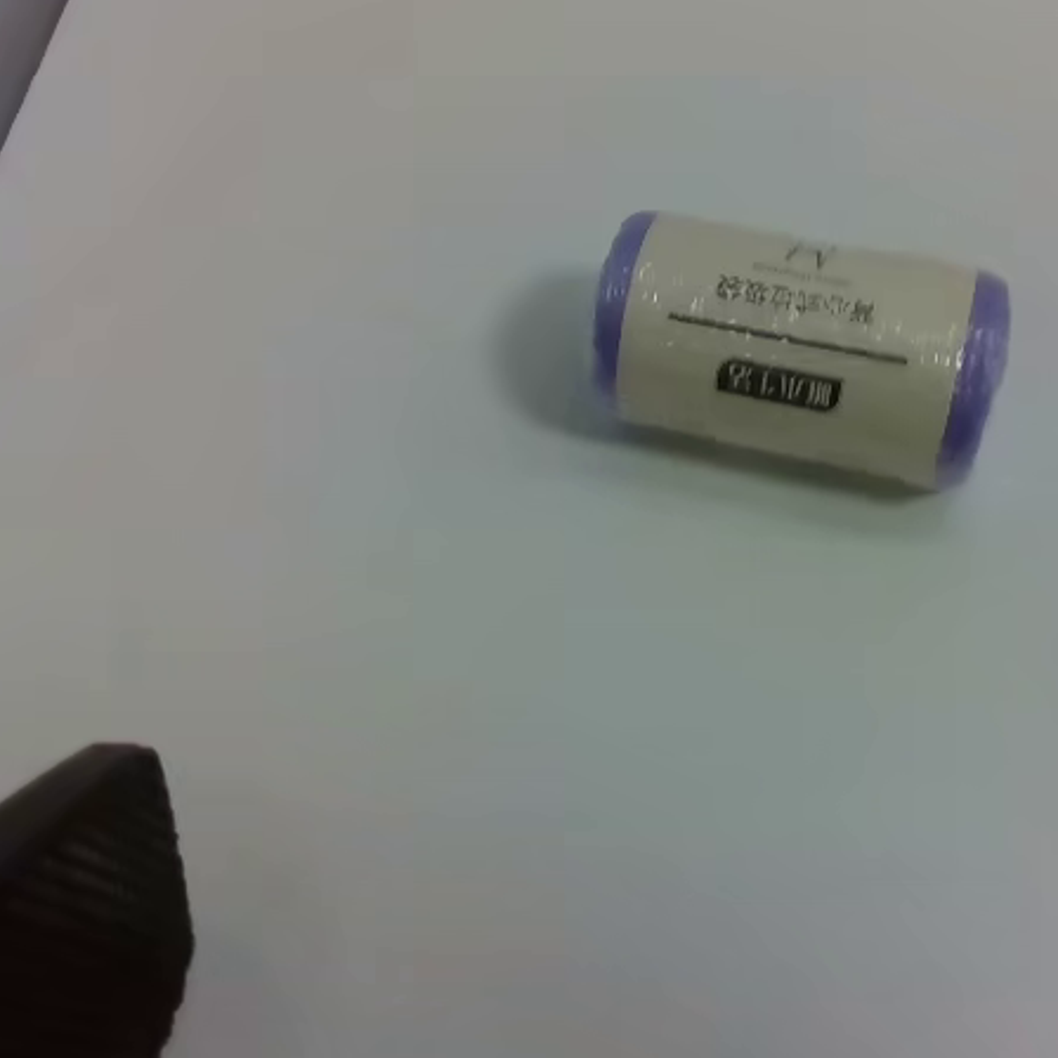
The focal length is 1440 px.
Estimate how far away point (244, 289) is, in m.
0.478
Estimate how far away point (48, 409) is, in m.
0.450
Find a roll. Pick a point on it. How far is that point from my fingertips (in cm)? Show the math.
Where the fingertips would meet: at (766, 829), depth ≈ 12.0 cm
Roll: at (799, 350), depth ≈ 40.0 cm
Forward = object depth - fingertip depth = 40.0 - 12.0 = 28.0 cm
Right of the fingertips ≈ 1.8 cm
Down from the fingertips ≈ -6.8 cm
Straight-line distance = sqrt(forward^2 + right^2 + down^2) = sqrt(28.0^2 + 1.8^2 + (-6.8)^2) = 28.9 cm
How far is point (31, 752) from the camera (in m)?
0.390
